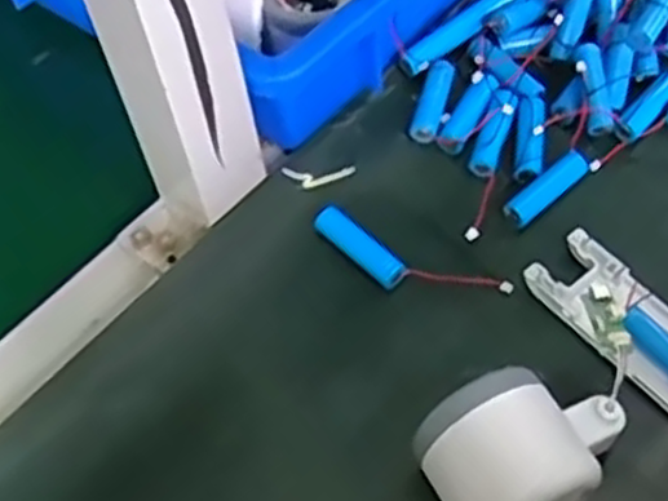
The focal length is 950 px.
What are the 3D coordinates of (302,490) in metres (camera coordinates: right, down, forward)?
(-0.013, 0.106, 0.424)

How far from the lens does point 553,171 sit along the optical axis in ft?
1.54

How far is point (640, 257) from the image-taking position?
1.440 feet

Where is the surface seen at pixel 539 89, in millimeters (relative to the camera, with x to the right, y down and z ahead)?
(110, -86, 502)

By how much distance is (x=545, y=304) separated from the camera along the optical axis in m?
0.44

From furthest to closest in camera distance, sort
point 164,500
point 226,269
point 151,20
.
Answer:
1. point 226,269
2. point 164,500
3. point 151,20

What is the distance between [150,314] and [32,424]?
0.07m

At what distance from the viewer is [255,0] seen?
481 millimetres

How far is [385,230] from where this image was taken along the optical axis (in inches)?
18.71

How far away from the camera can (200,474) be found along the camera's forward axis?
42.8cm

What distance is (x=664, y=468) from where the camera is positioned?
40.0 centimetres

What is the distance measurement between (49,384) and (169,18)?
17.8 cm

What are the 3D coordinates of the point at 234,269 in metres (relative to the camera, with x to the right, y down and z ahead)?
(-0.048, 0.009, 0.469)

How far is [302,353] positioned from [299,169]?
0.10 meters

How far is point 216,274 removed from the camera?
468 millimetres

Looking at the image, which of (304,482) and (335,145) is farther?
(335,145)

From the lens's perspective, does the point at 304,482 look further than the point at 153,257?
No

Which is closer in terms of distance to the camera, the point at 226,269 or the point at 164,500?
the point at 164,500

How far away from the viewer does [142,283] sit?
46.6 centimetres

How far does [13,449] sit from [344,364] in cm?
14.8

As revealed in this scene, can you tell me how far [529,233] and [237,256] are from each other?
144mm

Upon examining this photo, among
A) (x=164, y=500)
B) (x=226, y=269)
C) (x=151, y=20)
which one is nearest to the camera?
(x=151, y=20)

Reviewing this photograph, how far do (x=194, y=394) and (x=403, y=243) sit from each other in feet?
0.41
